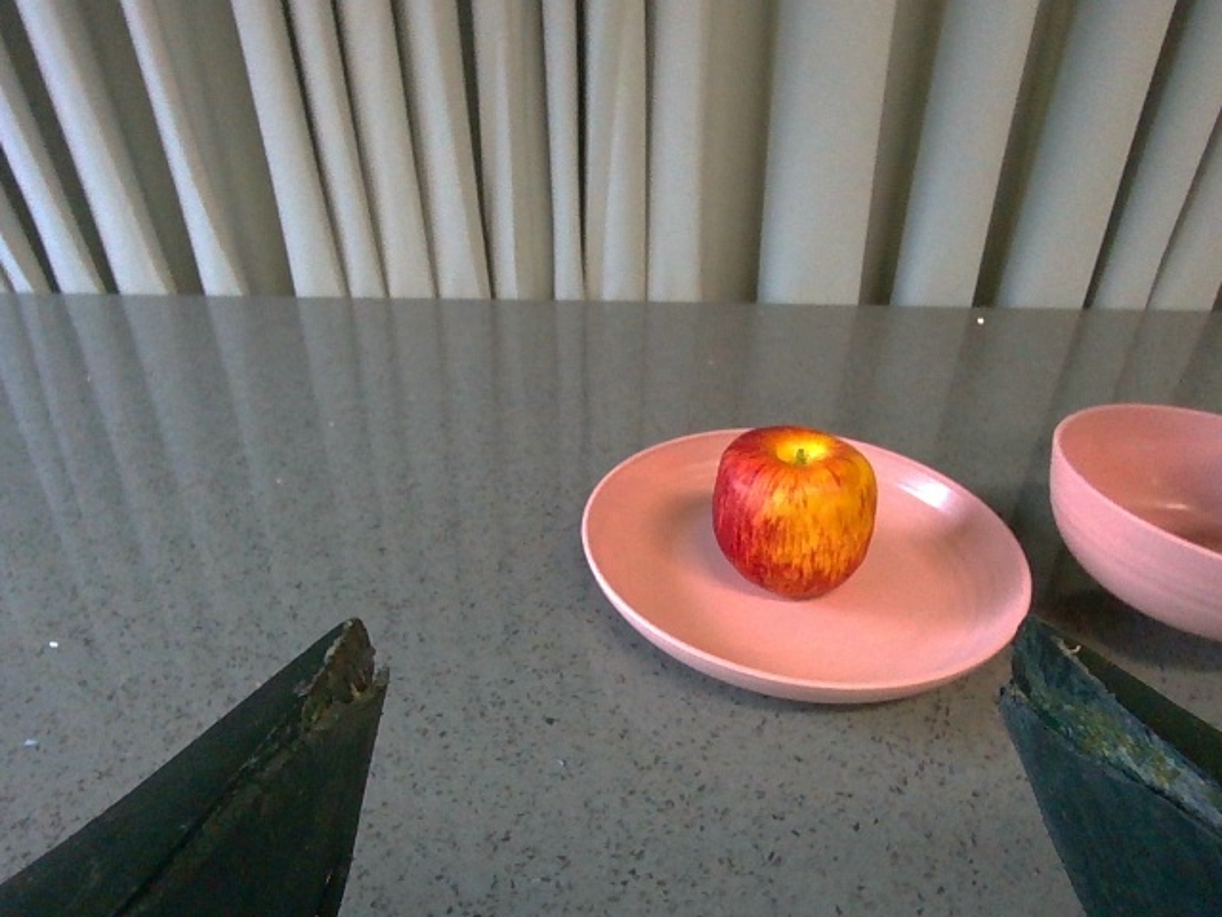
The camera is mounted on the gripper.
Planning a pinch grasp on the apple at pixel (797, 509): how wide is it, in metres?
About 0.067 metres.

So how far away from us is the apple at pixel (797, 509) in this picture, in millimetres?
About 304 millimetres.

